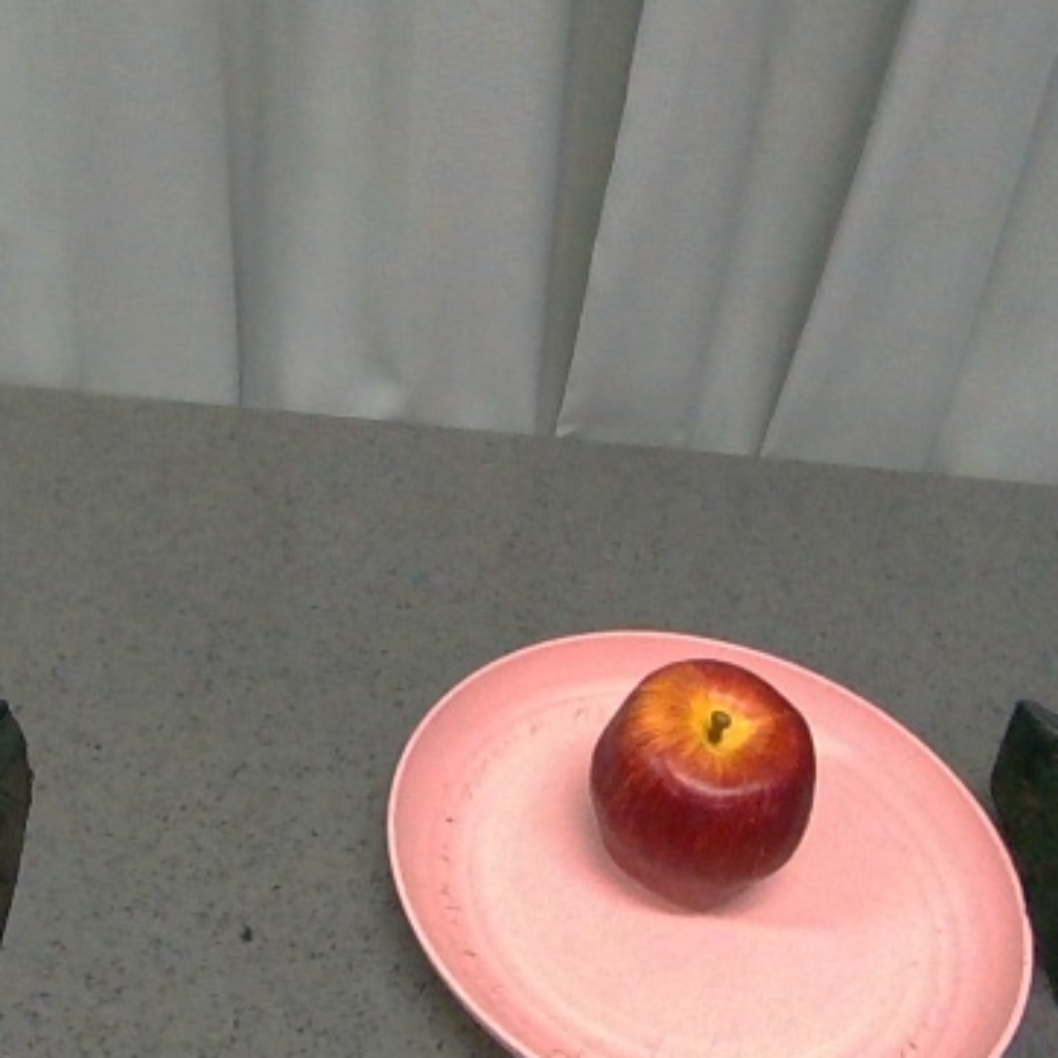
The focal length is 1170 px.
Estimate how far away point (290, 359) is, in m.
0.74
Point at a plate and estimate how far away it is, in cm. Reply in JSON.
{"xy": [817, 1012], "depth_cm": 39.5}
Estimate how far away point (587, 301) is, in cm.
67.2
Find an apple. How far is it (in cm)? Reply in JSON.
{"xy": [700, 773], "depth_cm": 39.1}
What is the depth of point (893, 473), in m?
0.71
